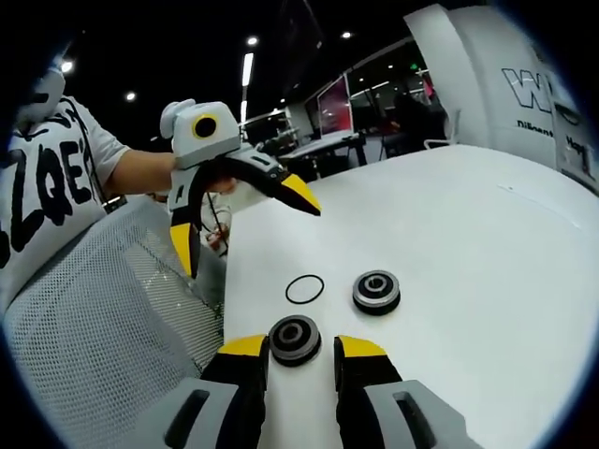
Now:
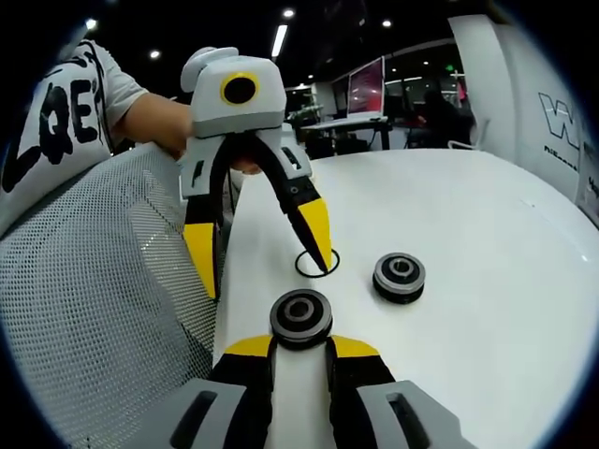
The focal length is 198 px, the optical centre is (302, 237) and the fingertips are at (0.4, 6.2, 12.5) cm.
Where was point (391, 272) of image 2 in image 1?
[367, 290]
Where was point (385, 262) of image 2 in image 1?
[360, 282]
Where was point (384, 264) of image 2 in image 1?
[360, 284]
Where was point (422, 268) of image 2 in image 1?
[395, 280]
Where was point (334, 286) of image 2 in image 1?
[320, 307]
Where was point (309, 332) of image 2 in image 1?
[300, 351]
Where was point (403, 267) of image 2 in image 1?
[378, 283]
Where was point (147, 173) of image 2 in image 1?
[143, 226]
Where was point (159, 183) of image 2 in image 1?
[155, 234]
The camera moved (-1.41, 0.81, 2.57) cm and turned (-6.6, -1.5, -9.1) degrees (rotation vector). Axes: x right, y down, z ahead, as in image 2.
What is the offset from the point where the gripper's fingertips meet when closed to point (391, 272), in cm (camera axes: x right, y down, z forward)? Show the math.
In image 1: (367, 290)
Lens distortion: too large to triangulate
Depth by eye ≈ 13.6 cm
Right of the camera ≈ 6.6 cm
Down from the camera ≈ 2.6 cm
Offset = (right, down, depth) − fingertips = (6.6, 2.6, 13.6) − (0.4, 6.2, 12.5) = (6.2, -3.6, 1.1) cm
Would the fingertips close on that exact spot? no
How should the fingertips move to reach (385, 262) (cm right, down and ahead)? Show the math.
In image 1: (360, 282)
Lens distortion: too large to triangulate
Depth by eye ≈ 14.9 cm
Right of the camera ≈ 6.6 cm
Down from the camera ≈ 2.0 cm
Offset = (right, down, depth) − fingertips = (6.6, 2.0, 14.9) − (0.4, 6.2, 12.5) = (6.2, -4.2, 2.4) cm
Would the fingertips close on that exact spot? no
